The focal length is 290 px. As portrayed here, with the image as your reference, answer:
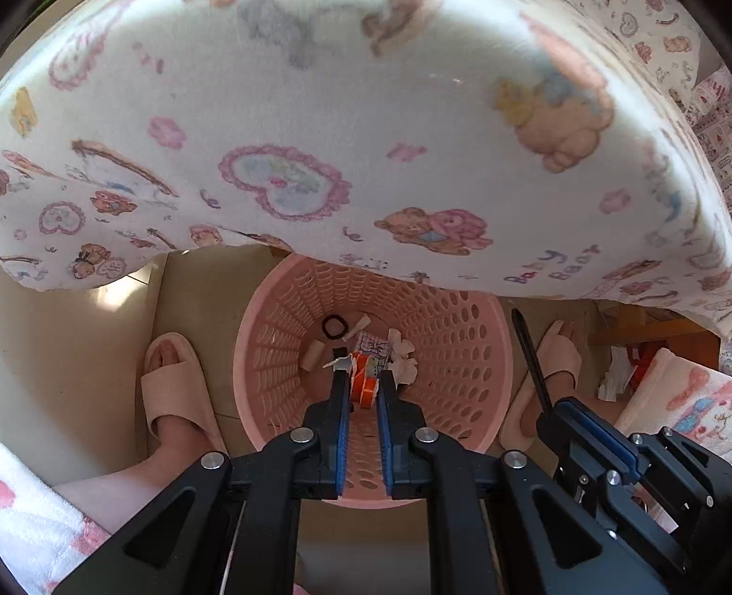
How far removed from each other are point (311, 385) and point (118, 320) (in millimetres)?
293

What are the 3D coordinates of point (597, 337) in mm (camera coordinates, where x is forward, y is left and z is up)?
(498, -524, -87)

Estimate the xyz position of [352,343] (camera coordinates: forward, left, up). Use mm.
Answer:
(430, 20, -68)

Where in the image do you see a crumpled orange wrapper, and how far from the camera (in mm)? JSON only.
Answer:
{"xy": [364, 390], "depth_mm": 106}

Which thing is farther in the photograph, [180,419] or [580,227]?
[180,419]

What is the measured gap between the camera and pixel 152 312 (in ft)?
1.216

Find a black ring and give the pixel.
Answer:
(334,327)

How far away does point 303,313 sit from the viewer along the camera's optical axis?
1.116 feet

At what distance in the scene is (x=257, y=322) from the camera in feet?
0.711

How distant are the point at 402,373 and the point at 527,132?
15.28 inches

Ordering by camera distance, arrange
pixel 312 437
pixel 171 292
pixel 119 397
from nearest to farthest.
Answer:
pixel 312 437
pixel 119 397
pixel 171 292

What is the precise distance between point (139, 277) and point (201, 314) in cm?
11.7

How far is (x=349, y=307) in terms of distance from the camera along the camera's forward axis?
42.8 centimetres

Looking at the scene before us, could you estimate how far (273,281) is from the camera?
0.219 metres

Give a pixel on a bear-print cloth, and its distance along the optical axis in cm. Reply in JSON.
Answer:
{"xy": [362, 153], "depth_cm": 5.5}

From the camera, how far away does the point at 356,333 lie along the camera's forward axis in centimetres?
43.3

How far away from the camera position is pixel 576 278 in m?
0.091

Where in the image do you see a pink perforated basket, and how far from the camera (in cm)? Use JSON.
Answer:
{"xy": [457, 366], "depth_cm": 31.7}

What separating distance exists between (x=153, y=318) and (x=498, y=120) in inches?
19.60

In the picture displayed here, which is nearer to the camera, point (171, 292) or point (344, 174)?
point (344, 174)

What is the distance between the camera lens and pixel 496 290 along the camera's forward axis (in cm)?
11.5
